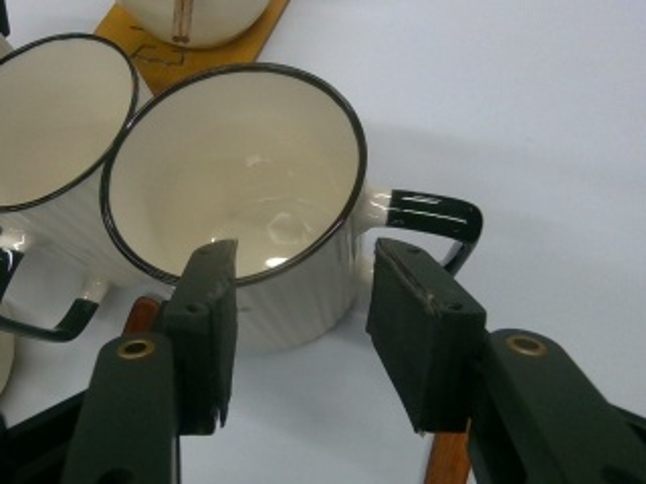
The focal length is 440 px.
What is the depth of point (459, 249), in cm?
14.4
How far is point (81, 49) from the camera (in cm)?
19.3
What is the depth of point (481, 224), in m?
0.134
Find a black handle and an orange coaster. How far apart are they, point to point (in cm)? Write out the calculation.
Black handle: at (441, 216), depth ≈ 13.5 cm
Orange coaster: at (166, 63), depth ≈ 30.4 cm
Offset across the image ≈ 17.0 cm
Depth offset = 30.4 - 13.5 = 16.9 cm
Total distance = √(offset across the image² + depth offset²) = √(17.0² + 16.9²) = 24.0 cm
